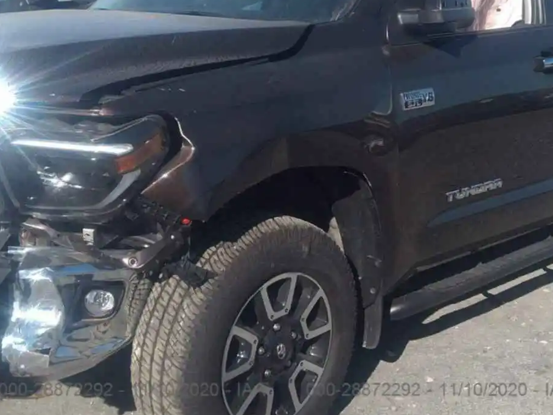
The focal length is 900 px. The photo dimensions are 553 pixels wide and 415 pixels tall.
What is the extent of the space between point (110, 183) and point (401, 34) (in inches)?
53.1

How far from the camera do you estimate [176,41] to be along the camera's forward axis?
2941mm

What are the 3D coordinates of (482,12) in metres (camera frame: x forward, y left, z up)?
(4.59, -1.06, 1.01)

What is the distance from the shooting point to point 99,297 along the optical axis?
9.43 ft

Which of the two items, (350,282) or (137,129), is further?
(350,282)

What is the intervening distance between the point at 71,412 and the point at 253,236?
1286 mm

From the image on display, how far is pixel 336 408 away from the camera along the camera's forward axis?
150 inches

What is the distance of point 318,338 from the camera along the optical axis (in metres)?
3.39

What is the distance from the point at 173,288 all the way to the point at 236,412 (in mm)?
552

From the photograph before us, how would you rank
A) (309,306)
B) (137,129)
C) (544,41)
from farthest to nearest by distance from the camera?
(544,41) > (309,306) > (137,129)

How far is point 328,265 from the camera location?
328 cm

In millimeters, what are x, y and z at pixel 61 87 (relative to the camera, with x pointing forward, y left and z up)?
(2686, 641, 359)

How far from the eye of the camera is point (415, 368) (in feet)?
13.7

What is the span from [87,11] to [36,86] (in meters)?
1.40

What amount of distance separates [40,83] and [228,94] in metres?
0.58

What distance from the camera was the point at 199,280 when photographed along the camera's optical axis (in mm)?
2847

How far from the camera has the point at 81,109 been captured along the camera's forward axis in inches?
105

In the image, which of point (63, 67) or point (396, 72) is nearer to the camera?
point (63, 67)

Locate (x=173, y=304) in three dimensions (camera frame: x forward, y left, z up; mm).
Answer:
(2887, 329, -308)

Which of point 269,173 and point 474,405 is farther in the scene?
point 474,405

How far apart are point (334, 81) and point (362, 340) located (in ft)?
4.04

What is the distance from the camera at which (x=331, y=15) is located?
3457mm

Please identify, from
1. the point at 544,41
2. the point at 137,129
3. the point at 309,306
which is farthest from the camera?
the point at 544,41
